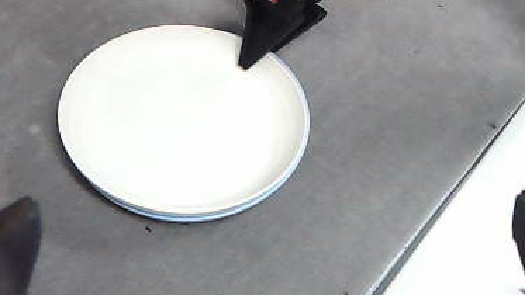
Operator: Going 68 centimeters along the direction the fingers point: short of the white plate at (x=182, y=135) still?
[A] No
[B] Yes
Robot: A
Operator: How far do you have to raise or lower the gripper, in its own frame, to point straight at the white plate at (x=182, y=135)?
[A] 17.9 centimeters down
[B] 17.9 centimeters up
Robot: A
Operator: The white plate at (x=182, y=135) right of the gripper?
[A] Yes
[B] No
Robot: B
